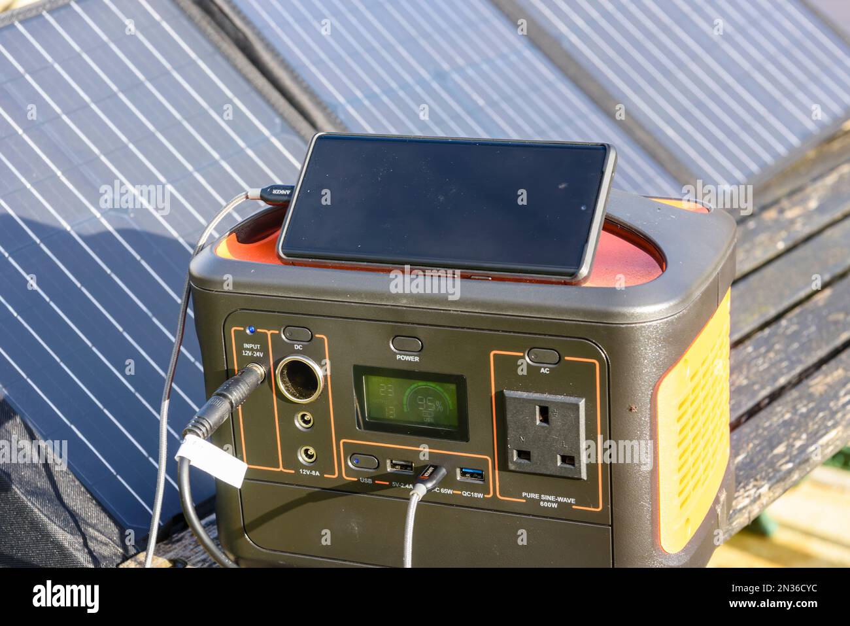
Determine whether the smartphone @ (451,204) is narrower than 0.05 m. True or false?
False.
Which of the two, the smartphone @ (451,204) or the portable power station @ (478,403), is bigger when measured along its longest axis? Reply in plain English.
Looking at the smartphone @ (451,204) and the portable power station @ (478,403), the one that is larger in reality is the portable power station.
